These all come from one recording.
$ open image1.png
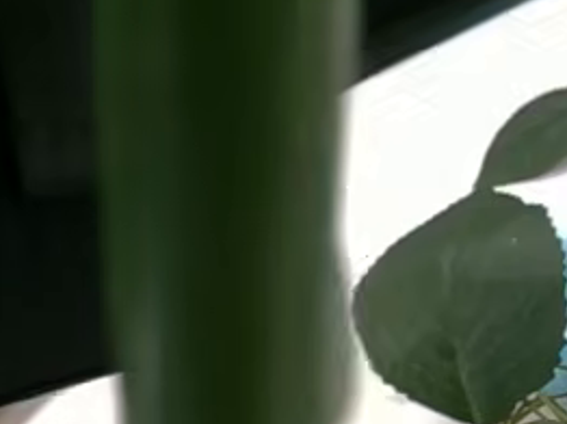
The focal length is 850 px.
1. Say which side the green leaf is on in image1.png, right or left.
Right
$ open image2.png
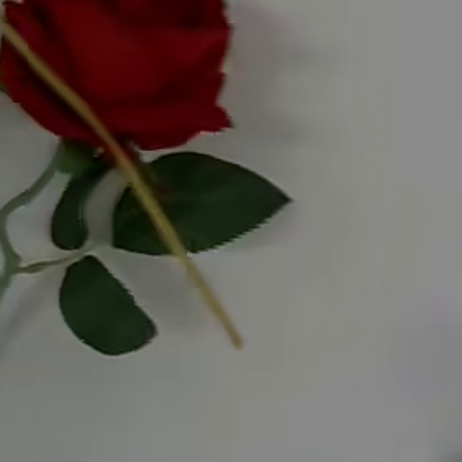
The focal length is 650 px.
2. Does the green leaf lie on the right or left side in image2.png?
Left
